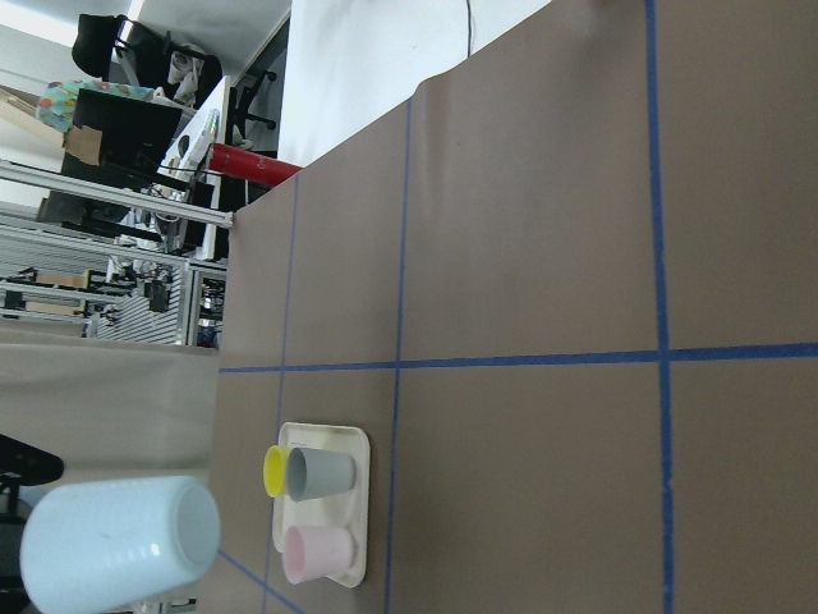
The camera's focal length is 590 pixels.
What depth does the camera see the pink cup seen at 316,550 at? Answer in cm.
about 79.8 centimeters
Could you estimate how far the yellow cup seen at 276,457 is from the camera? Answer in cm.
about 92.3 centimeters
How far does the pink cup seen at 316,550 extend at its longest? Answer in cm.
about 9.7 centimeters
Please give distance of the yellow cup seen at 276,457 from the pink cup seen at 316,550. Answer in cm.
about 17.6 centimeters
